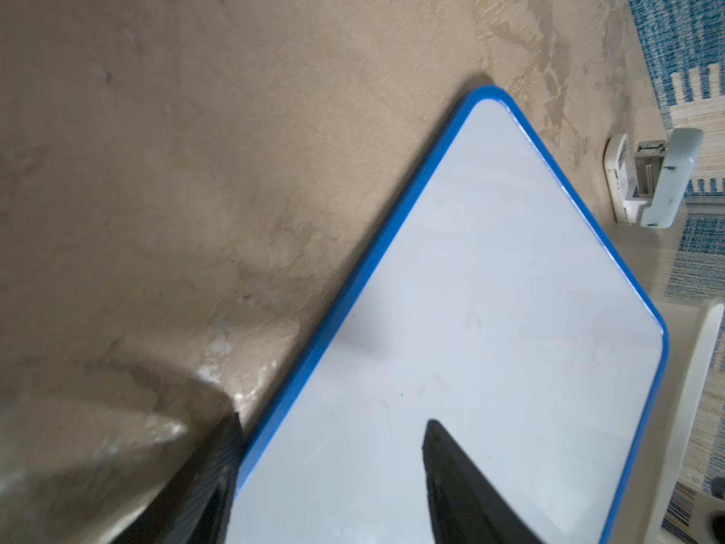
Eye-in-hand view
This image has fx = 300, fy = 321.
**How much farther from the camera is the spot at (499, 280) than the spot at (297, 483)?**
5.5 cm

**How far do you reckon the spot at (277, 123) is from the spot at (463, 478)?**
9.3 cm

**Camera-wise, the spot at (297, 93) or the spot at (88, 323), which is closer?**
The spot at (88, 323)

